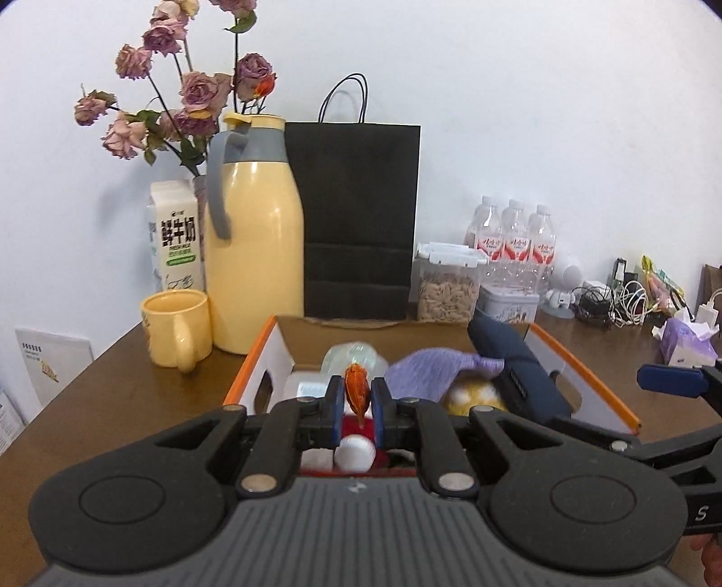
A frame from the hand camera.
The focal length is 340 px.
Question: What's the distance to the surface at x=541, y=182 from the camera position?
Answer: The camera is 61.1 cm from the surface at x=541, y=182.

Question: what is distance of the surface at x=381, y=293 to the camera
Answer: About 56.0 cm.

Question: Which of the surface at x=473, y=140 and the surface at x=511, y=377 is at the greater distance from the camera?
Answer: It would be the surface at x=473, y=140.

